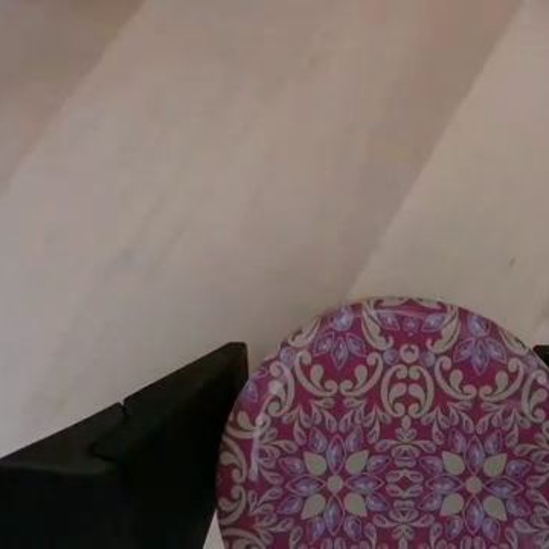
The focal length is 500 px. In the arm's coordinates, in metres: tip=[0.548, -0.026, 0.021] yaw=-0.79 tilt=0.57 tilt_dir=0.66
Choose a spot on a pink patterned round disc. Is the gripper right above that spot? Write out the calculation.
Pink patterned round disc: at (406, 435)
Where the gripper would land: (387, 365)
Gap right in the image ≈ -0.002 m
Gap up in the image ≈ -0.012 m
Image right, in the arm's axes = (cos(yaw), sin(yaw)) = (cos(-0.79), sin(-0.79)) = (0.704, -0.710)
Image up, in the arm's axes = (-sin(yaw), cos(yaw)) = (0.710, 0.704)
Move = gap right · image right + gap up · image up = -0.002 · (0.704, -0.710) + (-0.012) · (0.710, 0.704) = (-0.010, -0.007) m
New position = tip + move = (0.548, -0.026) + (-0.010, -0.007) = (0.538, -0.033) m
Length of the move = √((-0.010)² + (-0.007)²) = 0.012 m
Lined up (within 0.02 m)? 0.012 < 0.02, so yes
